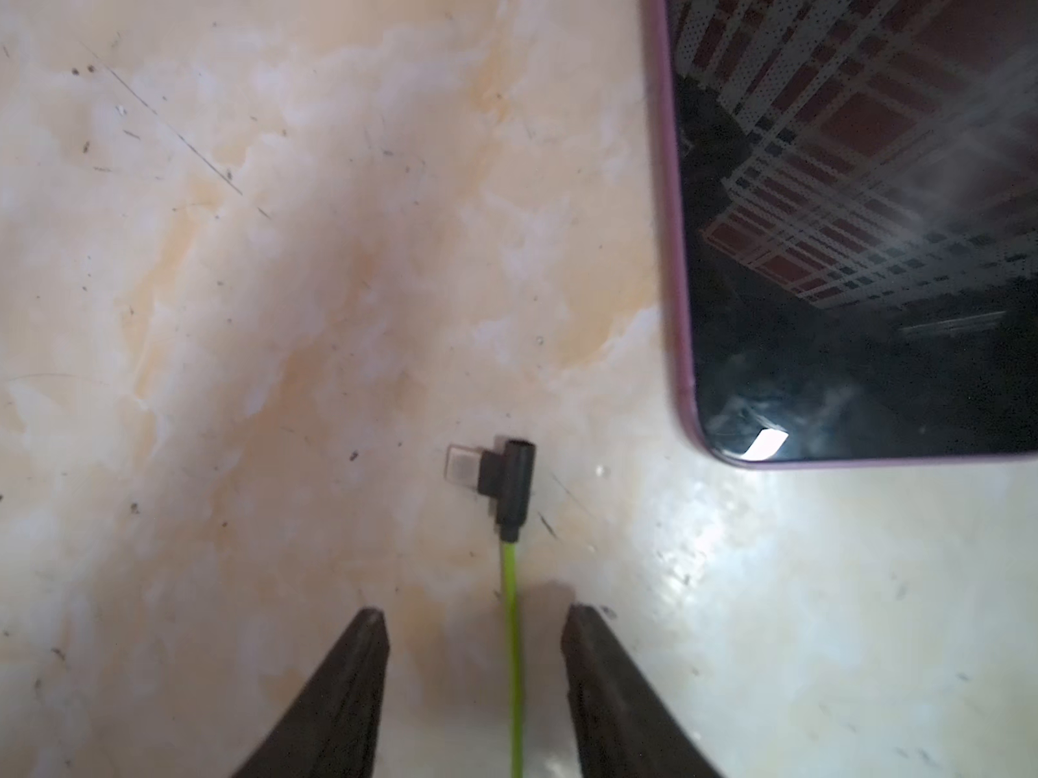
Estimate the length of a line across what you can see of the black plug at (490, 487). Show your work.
Actual size ≈ 1.8 cm
Edges: (456, 483), (529, 493)
Size in pixels = √((529 − 456)² + (493 − 483)²) = 74 px
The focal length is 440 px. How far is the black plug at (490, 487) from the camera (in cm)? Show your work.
Distance = focal length × actual size ÷ size in pixels = 440 × 1.8 ÷ 74 = 10.7 cm
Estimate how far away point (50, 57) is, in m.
0.13
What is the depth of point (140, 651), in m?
0.12
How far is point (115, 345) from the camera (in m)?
0.12
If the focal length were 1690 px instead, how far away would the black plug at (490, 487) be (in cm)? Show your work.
Distance = focal length × actual size ÷ size in pixels = 1690 × 1.8 ÷ 74 = 41.1 cm
